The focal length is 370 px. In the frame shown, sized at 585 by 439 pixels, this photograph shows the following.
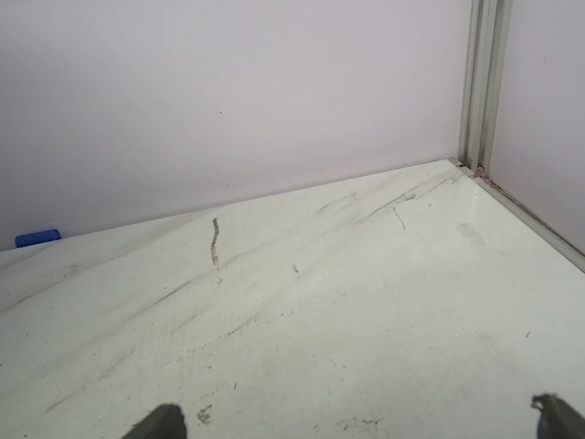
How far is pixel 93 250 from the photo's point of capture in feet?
1.24

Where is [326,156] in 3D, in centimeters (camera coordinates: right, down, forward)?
(4.3, -7.2, 44.3)

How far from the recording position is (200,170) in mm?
429

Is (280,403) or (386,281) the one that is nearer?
(280,403)

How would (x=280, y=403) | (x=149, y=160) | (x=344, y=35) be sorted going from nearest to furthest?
(x=280, y=403), (x=344, y=35), (x=149, y=160)

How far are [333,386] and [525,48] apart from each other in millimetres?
360

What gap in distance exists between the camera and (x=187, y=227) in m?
0.39

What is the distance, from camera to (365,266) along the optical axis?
0.30 meters

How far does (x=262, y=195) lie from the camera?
0.46 meters

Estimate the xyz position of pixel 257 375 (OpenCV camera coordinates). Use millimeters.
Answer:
(-19, 90, 240)

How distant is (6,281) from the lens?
35.9cm

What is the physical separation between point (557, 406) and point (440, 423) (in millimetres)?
133

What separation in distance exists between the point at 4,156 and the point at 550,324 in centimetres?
48.4

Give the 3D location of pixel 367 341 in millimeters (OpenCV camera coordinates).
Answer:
(51, 76, 244)

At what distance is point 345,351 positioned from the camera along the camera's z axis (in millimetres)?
241

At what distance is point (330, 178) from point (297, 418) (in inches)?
11.54

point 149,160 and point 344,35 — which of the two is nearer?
point 344,35

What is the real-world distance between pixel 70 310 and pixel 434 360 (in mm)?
271

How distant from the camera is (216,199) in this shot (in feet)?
1.48

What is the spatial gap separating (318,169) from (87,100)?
0.24m

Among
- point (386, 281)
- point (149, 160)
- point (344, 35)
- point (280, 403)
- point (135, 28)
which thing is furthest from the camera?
point (149, 160)

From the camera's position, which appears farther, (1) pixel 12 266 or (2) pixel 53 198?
(2) pixel 53 198

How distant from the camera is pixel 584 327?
0.22 m
